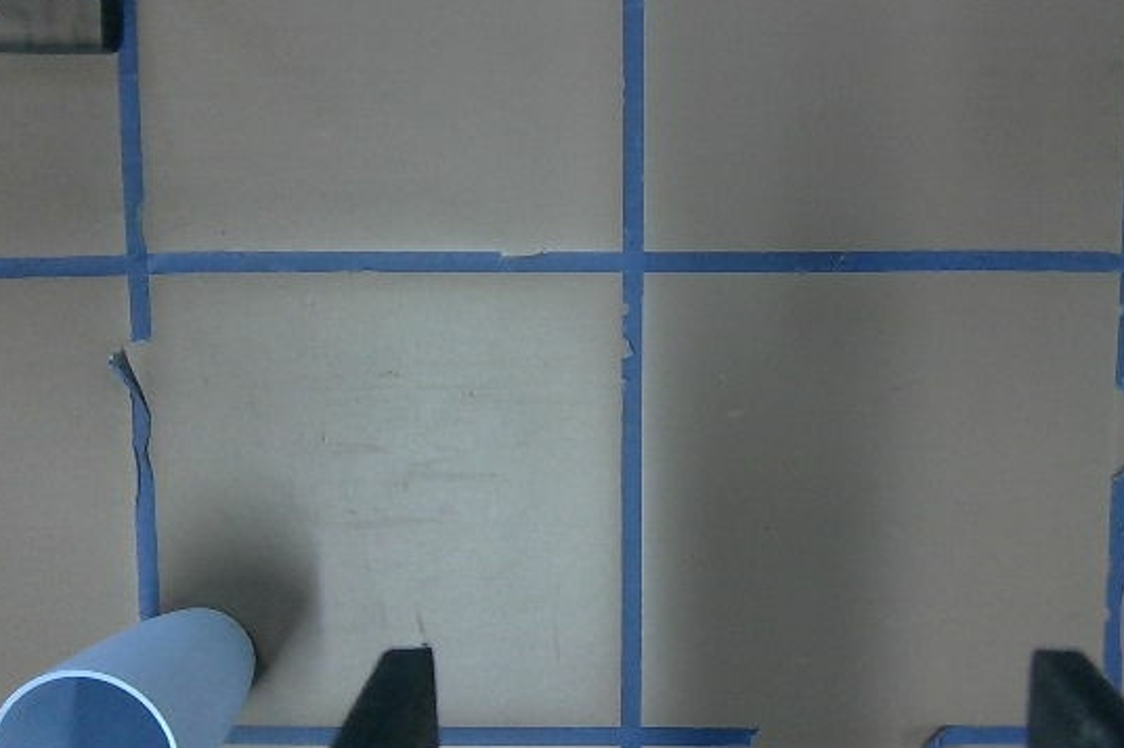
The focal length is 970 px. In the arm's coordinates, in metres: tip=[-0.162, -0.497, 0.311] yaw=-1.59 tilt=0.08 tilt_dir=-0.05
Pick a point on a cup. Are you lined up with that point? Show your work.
Cup: at (105, 738)
Going straight down, the gripper lands at: (679, 418)
Error right in the picture ≈ -0.266 m
Error up in the picture ≈ -0.135 m
Picture right, in the arm's axes = (cos(yaw), sin(yaw)) = (cos(-1.59), sin(-1.59)) = (-0.019, -1.000)
Picture up, in the arm's axes = (-sin(yaw), cos(yaw)) = (1.000, -0.019)
Move = error right × picture right + error up × picture up = -0.266 × (-0.019, -1.000) + (-0.135) × (1.000, -0.019) = (-0.130, 0.269) m
New position = tip + move = (-0.162, -0.497) + (-0.130, 0.269) = (-0.292, -0.228) m
Length of the move = √((-0.130)² + 0.269²) = 0.299 m
Lined up (within 0.02 m)? 0.299 ≥ 0.02, so no
